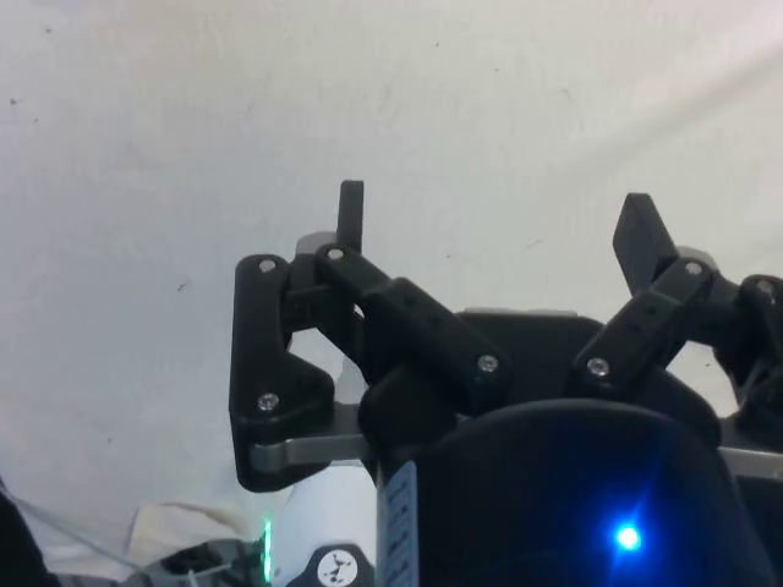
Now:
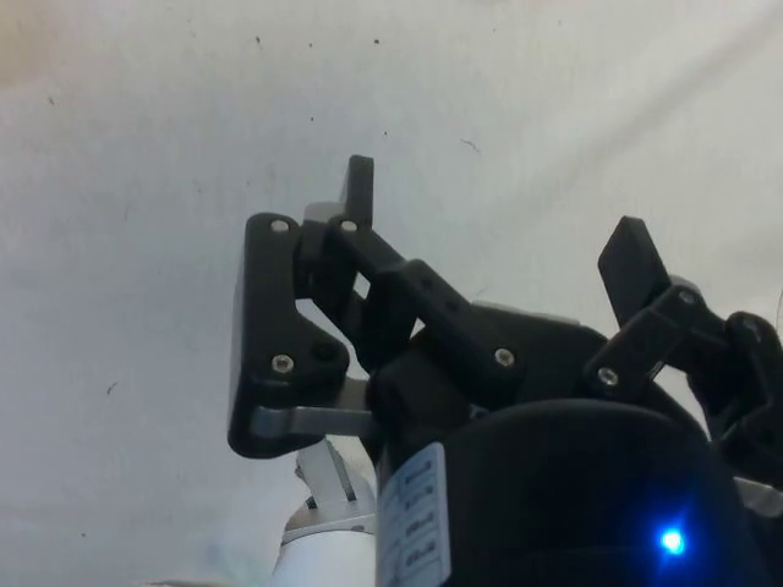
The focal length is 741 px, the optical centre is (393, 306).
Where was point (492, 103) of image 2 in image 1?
[595, 57]
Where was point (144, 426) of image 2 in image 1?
[203, 329]
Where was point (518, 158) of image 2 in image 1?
[604, 113]
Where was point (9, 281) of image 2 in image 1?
[122, 158]
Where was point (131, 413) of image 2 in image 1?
[195, 314]
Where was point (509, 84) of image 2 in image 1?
[613, 42]
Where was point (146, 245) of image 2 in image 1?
[258, 143]
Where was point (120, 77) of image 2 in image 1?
out of view
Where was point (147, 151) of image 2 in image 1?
[285, 50]
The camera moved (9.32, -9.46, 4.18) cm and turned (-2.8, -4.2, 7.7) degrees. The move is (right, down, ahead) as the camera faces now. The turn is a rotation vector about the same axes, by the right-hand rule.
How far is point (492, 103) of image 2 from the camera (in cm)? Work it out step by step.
Match in image 1: (595, 57)
Lens distortion: small
Without the rotation = (595, 57) rotated by (2.8, 4.2, -7.7) degrees = (619, -20)
Disparity in x = 619 - 492 = 127 px
Pixels from centre = 619 - 393 = 226 px
Depth = (focal length * move right - pixels from centre * move ahead) / disparity = (741 * 9.32 - 226 * 4.18) / 127 = (6906.12 - 944.68) / 127 = 5961.44 / 127 = 46.9 cm
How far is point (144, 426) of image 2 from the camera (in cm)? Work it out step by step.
Match in image 1: (203, 329)
Lens distortion: small
Without the rotation = (203, 329) rotated by (2.8, 4.2, -7.7) degrees = (262, 314)
Disparity in x = 262 - 144 = 118 px
Pixels from centre = 262 - 393 = -131 px
Depth = (focal length * move right - pixels from centre * move ahead) / disparity = (741 * 9.32 - (-131) * 4.18) / 118 = (6906.12 - (-547.58)) / 118 = 7453.7 / 118 = 63.2 cm
